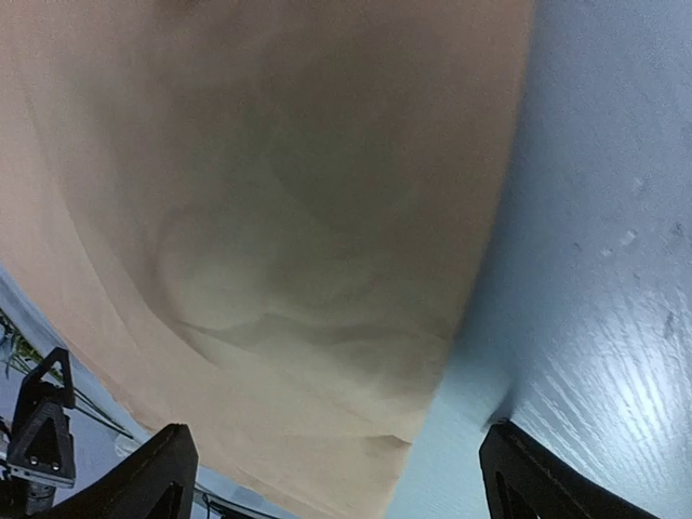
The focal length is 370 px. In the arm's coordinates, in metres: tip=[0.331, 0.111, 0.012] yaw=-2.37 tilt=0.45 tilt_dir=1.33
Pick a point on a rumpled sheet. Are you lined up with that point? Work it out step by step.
Rumpled sheet: at (302, 216)
Spot straight below the gripper: (367, 398)
Gap right in the picture ~ -0.016 m
Gap up in the picture ~ 0.061 m
Picture right, in the arm's axes = (cos(yaw), sin(yaw)) = (cos(-2.37), sin(-2.37)) = (-0.717, -0.697)
Picture up, in the arm's axes = (-sin(yaw), cos(yaw)) = (0.697, -0.717)
Move = gap right * picture right + gap up * picture up = -0.016 * (-0.717, -0.697) + 0.061 * (0.697, -0.717) = (0.054, -0.033) m
Goal = tip + move = (0.331, 0.111) + (0.054, -0.033) = (0.385, 0.078) m
Distance to move = sqrt(0.054**2 + (-0.033)**2) = 0.063 m
Lined up (within 0.02 m)? 0.063 >= 0.02, so no
